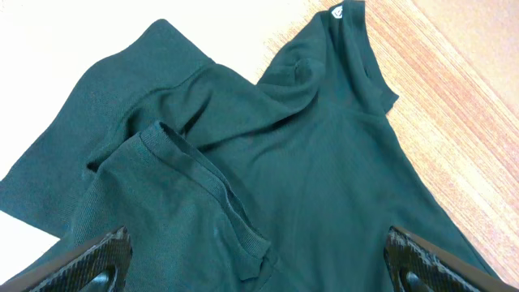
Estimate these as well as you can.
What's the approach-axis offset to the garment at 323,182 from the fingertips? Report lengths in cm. 15.7 cm.
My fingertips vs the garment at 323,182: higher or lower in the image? Lower.
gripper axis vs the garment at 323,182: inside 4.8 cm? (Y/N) N.
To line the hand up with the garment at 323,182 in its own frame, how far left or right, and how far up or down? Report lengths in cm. 6.6 cm right, 8.1 cm down.
